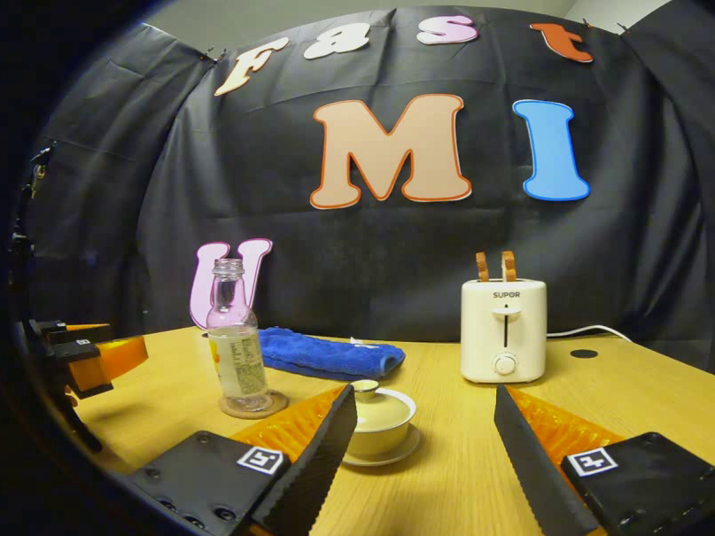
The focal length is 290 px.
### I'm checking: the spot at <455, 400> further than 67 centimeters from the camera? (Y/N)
N.

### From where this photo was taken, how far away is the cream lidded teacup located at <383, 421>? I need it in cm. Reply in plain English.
The depth at the cream lidded teacup located at <383, 421> is 19.7 centimeters.

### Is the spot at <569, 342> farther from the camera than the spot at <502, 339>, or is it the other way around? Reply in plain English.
As for the spot at <569, 342> and the spot at <502, 339>, the farther away is the spot at <569, 342>.

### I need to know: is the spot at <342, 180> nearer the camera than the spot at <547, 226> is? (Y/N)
N.

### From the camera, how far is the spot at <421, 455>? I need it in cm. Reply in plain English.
The range from the camera to the spot at <421, 455> is 21.3 centimeters.

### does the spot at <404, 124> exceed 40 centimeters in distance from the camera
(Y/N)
Y.

